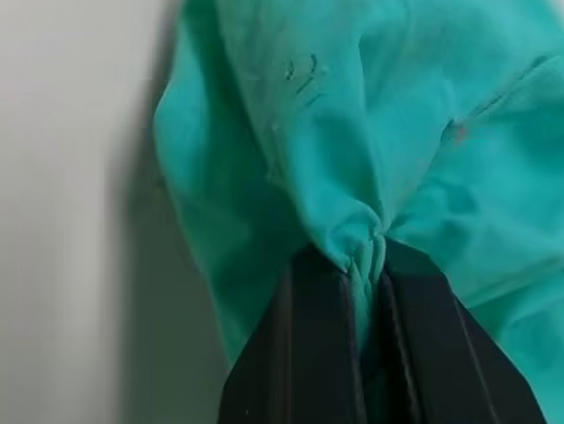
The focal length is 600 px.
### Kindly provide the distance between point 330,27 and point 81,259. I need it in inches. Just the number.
2.7

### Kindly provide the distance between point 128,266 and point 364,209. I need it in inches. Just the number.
2.6

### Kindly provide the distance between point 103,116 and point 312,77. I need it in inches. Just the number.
2.3

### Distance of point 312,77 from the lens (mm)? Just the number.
89

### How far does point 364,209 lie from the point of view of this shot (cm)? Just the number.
8.2

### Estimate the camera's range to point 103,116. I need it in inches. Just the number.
5.0

